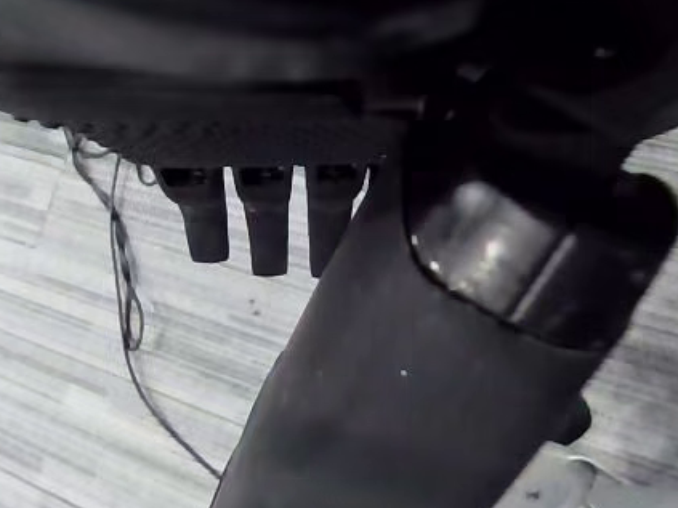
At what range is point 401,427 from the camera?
0.235ft

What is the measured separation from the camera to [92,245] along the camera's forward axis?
75.9 centimetres

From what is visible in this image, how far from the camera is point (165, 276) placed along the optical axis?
717 millimetres

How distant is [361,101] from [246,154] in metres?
0.027

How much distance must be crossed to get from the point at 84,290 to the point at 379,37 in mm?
811

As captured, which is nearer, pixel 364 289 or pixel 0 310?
pixel 364 289

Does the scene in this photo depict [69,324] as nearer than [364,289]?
No

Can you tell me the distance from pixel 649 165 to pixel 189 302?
0.628m

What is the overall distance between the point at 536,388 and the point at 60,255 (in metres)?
0.853

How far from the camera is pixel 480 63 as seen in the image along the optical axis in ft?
0.173

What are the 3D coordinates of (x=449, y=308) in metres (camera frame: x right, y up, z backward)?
(0.014, -0.007, -0.061)

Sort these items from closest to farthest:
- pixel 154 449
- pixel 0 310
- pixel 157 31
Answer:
pixel 157 31 < pixel 154 449 < pixel 0 310

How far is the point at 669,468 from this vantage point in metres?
0.536

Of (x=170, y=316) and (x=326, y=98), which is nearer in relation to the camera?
(x=326, y=98)

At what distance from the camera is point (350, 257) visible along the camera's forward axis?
7.2 cm

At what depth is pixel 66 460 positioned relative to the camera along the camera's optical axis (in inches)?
27.89

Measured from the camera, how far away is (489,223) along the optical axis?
2.18 inches

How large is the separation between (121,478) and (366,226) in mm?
762

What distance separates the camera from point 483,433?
6.8 centimetres

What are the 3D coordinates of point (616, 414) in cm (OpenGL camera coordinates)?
(31.7, -18.4, -55.7)

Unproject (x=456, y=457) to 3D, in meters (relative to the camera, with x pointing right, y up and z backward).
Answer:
(0.017, -0.030, -0.071)

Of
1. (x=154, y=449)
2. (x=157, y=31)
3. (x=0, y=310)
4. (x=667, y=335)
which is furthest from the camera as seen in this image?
(x=0, y=310)

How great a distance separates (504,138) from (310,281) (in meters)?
0.606
